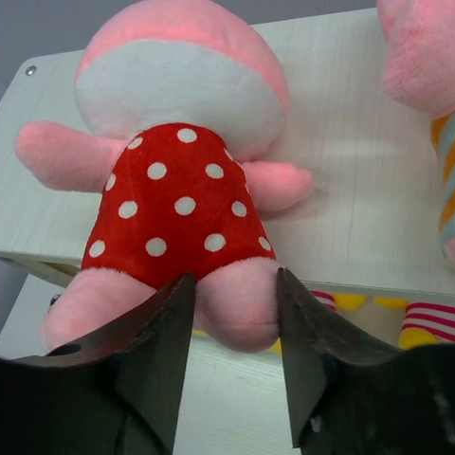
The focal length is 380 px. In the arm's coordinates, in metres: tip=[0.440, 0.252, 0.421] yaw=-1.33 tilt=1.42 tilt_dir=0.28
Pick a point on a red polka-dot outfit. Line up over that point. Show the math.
Red polka-dot outfit: pixel (177, 213)
Spot straight below the gripper: (235, 278)
Error right in the image ≈ -0.016 m
Error up in the image ≈ 0.019 m
Image right, in the arm's axes = (cos(yaw), sin(yaw)) = (cos(-1.33), sin(-1.33)) = (0.238, -0.971)
Image up, in the arm's axes = (-sin(yaw), cos(yaw)) = (0.971, 0.238)
Move = error right · image right + error up · image up = -0.016 · (0.238, -0.971) + 0.019 · (0.971, 0.238) = (0.015, 0.020) m
Target = tip + move = (0.440, 0.252) + (0.015, 0.020) = (0.455, 0.272) m
Distance to move = √(0.015² + 0.020²) = 0.025 m
Lined up to begin with (within 0.02 m)? 0.025 ≥ 0.02, so no
